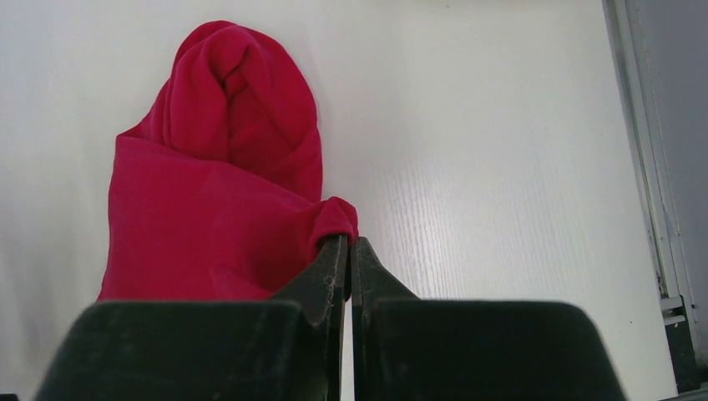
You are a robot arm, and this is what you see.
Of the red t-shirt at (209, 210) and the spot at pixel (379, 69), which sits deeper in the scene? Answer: spot at pixel (379, 69)
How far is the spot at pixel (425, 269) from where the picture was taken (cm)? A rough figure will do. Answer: 31
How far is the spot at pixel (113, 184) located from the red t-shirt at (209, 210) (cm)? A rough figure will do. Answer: 8
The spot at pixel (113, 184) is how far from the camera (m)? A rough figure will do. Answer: 0.24
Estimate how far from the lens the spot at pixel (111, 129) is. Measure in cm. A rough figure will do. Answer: 30
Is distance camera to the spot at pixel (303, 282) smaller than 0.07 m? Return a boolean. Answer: false
